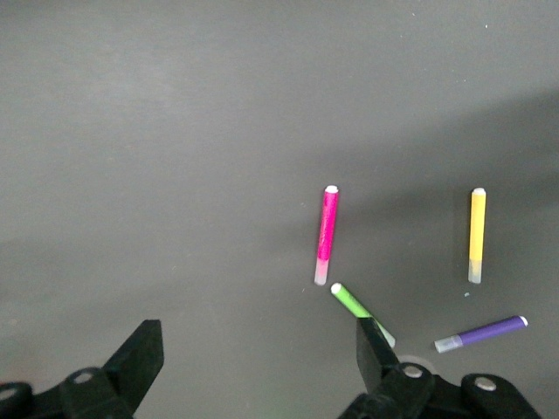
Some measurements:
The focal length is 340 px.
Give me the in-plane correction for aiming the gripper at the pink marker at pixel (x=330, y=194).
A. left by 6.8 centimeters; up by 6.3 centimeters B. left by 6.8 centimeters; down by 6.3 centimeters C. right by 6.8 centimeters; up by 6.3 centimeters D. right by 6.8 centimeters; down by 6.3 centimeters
C.
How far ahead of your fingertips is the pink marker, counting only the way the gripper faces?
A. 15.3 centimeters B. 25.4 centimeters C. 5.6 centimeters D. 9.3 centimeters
B.
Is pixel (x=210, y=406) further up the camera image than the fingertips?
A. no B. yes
A.
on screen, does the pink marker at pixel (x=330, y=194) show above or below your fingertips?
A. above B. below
A.
